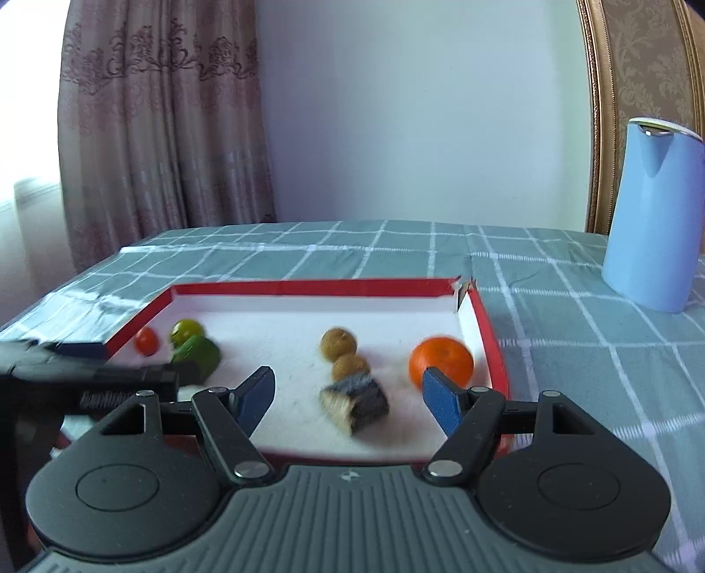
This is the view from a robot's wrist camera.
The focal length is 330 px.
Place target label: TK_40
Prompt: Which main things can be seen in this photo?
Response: Gripper, red-rimmed white tray, small fruit-like items, a dark and pale chunk, checked tablecloth, blue jug, curtain

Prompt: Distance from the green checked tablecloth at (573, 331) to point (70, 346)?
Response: It's about 44.1cm.

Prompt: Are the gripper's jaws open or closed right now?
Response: The gripper is open, with a gap between its two fingers.

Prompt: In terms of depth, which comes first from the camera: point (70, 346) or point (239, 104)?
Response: Point (70, 346), by the look of it.

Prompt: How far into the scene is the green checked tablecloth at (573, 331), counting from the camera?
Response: The camera is 26.8cm from the green checked tablecloth at (573, 331).

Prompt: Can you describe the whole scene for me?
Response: A gripper faces a table covered with a checked cloth, where a white tray with a red rim holds several small round, colourful items and a dark and pale chunk. A light blue jug stands on the right side of the table. Behind it are a pale wall and a patterned curtain.

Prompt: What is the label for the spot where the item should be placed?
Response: The place target label is TK_40.

